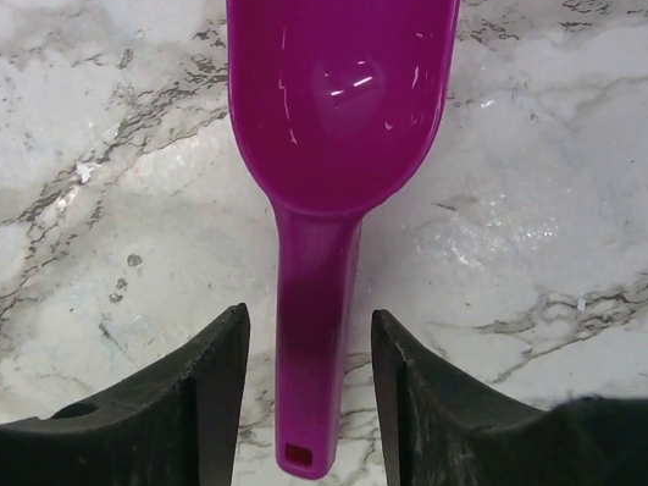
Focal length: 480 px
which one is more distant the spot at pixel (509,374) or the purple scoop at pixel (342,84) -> spot at pixel (509,374)
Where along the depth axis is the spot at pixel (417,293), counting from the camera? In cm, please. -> 18
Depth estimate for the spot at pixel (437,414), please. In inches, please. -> 3
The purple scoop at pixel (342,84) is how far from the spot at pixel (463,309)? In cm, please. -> 10
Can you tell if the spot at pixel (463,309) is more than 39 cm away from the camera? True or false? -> False
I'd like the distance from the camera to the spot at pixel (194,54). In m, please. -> 0.16
